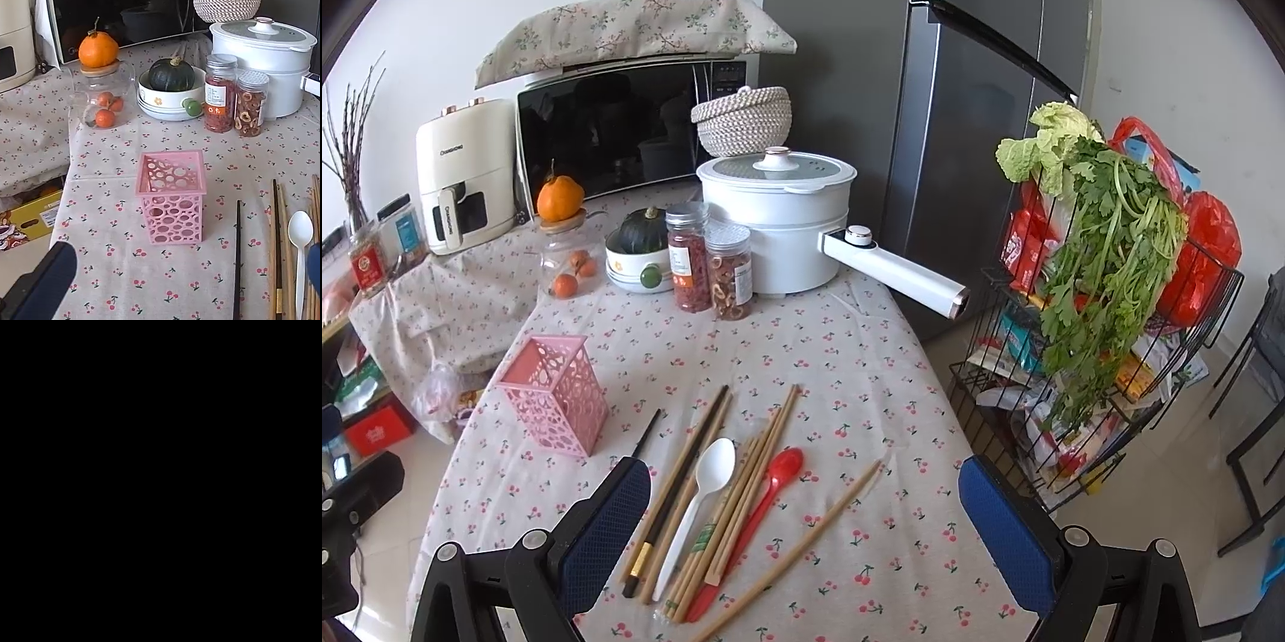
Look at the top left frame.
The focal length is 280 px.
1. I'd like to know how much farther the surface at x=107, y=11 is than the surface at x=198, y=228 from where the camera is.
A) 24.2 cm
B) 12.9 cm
A)
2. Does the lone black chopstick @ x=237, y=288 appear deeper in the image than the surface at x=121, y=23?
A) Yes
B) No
B)
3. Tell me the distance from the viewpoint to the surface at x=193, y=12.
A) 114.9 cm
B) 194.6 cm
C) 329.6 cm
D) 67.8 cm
D)
